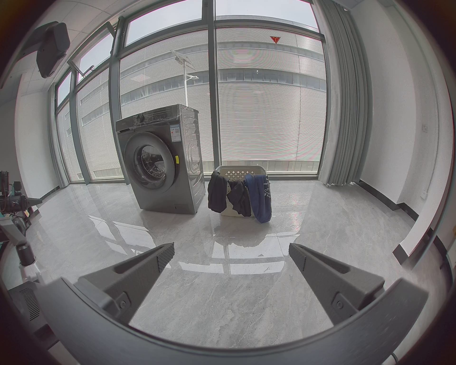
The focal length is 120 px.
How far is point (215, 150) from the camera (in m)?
1.397
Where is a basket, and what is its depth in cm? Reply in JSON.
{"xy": [233, 173], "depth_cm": 106.6}
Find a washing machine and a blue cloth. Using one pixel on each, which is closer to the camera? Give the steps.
Washing machine: pixel (159, 141), depth: about 71.2 cm
Blue cloth: pixel (257, 184), depth: about 78.6 cm
Compare the depths: 71.2 < 78.6
Closer to the camera: washing machine
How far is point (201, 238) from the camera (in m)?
0.782
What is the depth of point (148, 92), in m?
1.215
